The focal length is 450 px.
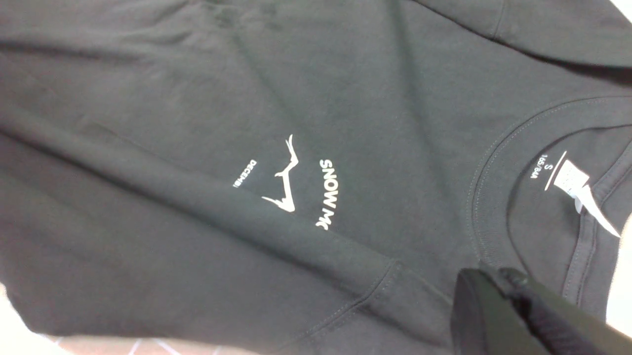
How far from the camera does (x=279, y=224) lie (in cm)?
31.1

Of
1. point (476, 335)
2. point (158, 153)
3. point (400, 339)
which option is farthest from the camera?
point (158, 153)

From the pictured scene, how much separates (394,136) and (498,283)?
0.766ft

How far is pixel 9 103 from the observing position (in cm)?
37.7

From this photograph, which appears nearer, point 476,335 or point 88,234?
point 476,335

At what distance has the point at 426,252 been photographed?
292 mm

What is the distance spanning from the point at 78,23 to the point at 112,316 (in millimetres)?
277

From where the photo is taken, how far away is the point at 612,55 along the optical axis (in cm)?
31.6

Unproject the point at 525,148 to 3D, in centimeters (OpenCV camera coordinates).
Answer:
(13.8, -2.6, 31.1)

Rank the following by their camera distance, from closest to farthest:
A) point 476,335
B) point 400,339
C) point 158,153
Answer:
point 476,335
point 400,339
point 158,153

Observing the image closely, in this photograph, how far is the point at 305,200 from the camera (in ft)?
1.037

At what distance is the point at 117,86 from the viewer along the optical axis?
38.2 cm

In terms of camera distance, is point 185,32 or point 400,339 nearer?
point 400,339

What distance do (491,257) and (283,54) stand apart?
221mm

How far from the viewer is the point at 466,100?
331mm

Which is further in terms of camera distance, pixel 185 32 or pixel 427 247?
pixel 185 32

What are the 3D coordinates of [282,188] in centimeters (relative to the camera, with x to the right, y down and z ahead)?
(-3.1, 0.2, 32.3)

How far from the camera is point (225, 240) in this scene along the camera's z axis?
1.033ft

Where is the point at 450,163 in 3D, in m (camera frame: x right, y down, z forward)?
(0.088, -0.016, 0.315)

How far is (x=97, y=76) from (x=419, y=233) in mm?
303

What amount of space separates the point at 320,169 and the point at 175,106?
13.5 cm

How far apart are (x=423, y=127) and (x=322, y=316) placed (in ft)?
0.497

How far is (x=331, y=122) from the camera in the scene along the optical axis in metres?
0.337
